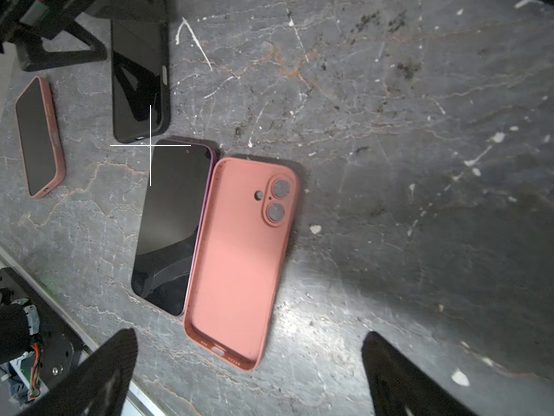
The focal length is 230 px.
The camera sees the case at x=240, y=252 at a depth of 190 millimetres.
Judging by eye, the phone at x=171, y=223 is 208 millimetres from the camera.
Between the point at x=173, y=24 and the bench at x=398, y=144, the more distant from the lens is the point at x=173, y=24.
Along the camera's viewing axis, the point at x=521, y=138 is 146 millimetres out.
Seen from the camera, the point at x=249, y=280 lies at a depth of 186 millimetres.
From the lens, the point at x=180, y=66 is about 222 millimetres away.
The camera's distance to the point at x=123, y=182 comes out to 239 millimetres.
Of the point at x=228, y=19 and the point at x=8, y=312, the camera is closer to the point at x=228, y=19.
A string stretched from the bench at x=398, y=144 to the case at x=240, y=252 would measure 135 millimetres.
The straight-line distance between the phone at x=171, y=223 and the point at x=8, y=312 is 248 millimetres.
